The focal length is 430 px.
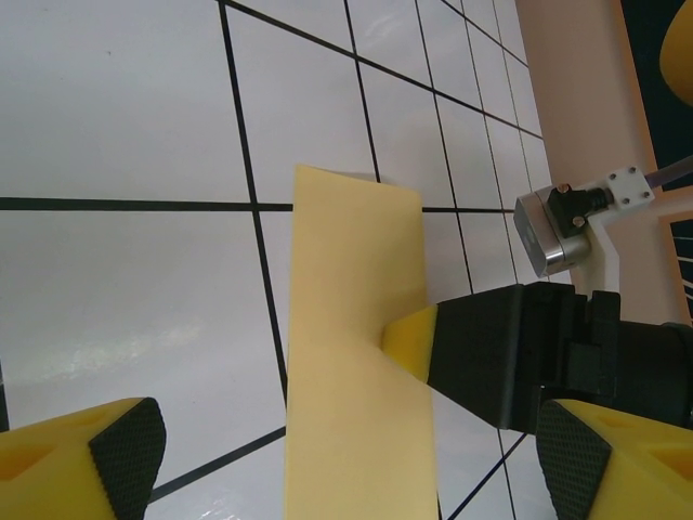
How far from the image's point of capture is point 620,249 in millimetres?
587

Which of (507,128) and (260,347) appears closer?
(260,347)

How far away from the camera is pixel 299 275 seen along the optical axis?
0.683ft

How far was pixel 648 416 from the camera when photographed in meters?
0.178

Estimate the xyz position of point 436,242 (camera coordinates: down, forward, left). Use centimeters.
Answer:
(-1.5, 31.3, -6.7)

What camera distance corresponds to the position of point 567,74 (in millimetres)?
611

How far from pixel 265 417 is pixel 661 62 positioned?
0.657 m

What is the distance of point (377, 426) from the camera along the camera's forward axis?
232 mm

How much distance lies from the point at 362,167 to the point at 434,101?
0.132 m

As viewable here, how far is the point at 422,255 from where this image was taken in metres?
0.295

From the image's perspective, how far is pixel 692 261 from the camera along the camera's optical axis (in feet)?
1.777

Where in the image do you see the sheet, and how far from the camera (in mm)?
[352, 325], 230 mm

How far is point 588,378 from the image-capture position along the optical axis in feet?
0.541

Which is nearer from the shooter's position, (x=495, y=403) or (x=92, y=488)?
(x=92, y=488)

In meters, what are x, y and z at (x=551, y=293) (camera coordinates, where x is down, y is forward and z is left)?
(0.013, 0.181, -0.088)

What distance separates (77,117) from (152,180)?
0.101 feet

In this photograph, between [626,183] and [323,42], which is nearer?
[626,183]

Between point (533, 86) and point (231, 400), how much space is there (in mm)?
655
